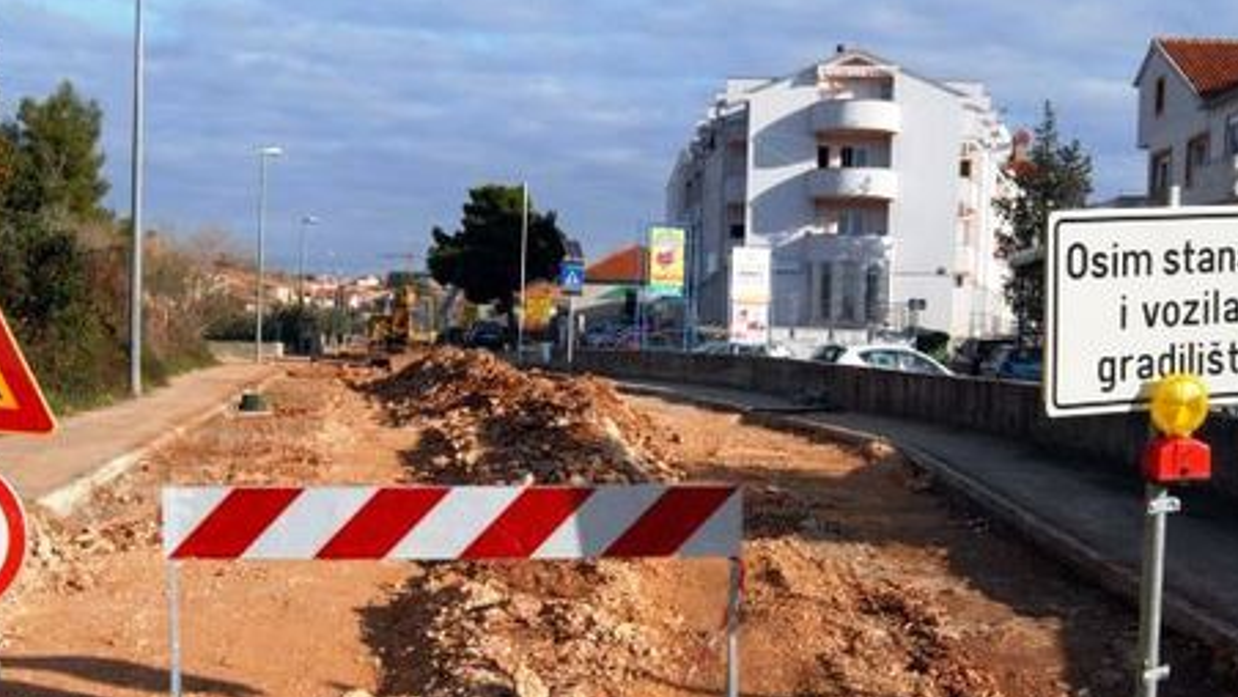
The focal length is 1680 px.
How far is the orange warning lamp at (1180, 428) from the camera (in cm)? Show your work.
Edges: (1178, 374), (1177, 484)
Actual size ≈ 36.3 cm
Size in pixels = sqrt((1178 - 1177)^2 + (484 - 374)^2) = 110 px
Depth = focal length * actual size / size in pixels = 1680 * 36.3 / 110 = 554.4 cm
